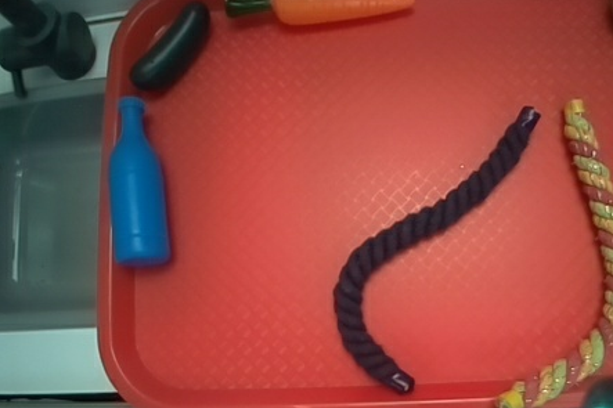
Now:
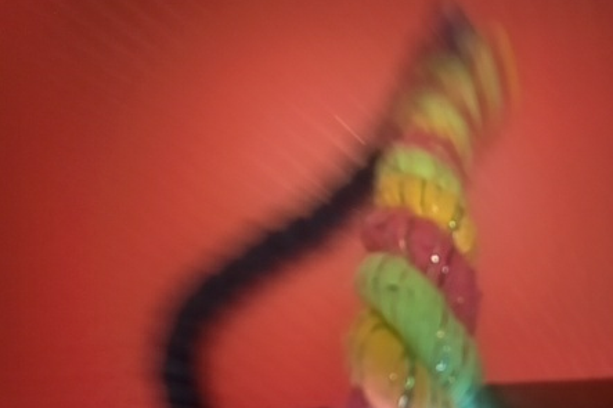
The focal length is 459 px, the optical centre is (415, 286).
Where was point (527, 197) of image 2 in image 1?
[567, 223]
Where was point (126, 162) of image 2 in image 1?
[339, 182]
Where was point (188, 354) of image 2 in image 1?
[364, 296]
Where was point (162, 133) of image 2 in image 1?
[363, 169]
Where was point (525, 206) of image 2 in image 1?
[565, 229]
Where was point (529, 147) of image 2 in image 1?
[570, 196]
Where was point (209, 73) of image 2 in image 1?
[393, 139]
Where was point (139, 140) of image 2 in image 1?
[348, 171]
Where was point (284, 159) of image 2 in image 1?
[431, 190]
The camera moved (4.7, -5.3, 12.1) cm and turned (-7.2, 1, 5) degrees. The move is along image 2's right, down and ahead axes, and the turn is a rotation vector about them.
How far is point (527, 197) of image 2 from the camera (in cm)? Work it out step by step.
Same point in image 1: (567, 223)
Lens distortion: small
Without the rotation = (567, 223) rotated by (7.2, -1, -5) degrees = (553, 150)
Shift in y = 150 - 197 = -47 px
Pixels from centre = 150 - 286 = -136 px
Depth = (focal length * move down - pixels from centre * move ahead) / shift = (459 * (-5.3) - (-136) * 12.1) / (-47) = (-2432.7 - (-1645.6)) / (-47) = -787.1 / (-47) = 16.7 cm
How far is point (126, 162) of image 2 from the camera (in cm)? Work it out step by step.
Same point in image 1: (339, 182)
Lens distortion: too large to triangulate
Depth ~ 16.7 cm
